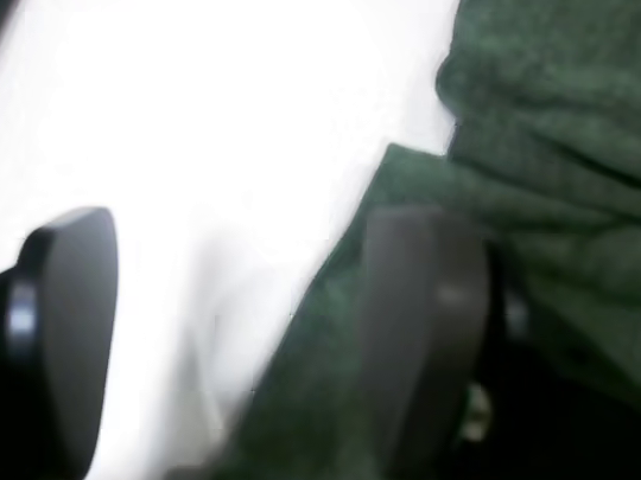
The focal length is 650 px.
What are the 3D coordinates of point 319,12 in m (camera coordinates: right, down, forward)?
(-0.001, -0.056, 0.166)

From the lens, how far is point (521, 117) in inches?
6.38

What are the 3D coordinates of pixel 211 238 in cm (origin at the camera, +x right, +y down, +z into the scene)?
(-2.7, 0.0, 16.0)

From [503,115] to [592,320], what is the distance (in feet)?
0.17

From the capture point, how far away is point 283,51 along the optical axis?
0.541ft

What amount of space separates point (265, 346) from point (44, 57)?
0.09 m

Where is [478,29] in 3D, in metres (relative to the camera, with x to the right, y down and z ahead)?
(0.037, -0.050, 0.163)

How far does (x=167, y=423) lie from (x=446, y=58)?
0.369ft

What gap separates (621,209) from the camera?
160mm

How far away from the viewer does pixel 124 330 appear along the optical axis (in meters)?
0.16

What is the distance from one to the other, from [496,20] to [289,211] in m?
0.07

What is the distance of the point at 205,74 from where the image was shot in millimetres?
165

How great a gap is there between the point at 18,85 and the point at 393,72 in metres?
0.10

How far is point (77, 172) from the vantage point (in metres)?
0.16

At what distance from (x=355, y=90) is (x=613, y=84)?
0.06 m

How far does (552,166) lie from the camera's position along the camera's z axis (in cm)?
16.1

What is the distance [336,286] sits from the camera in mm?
157

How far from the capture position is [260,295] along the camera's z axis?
15.8cm
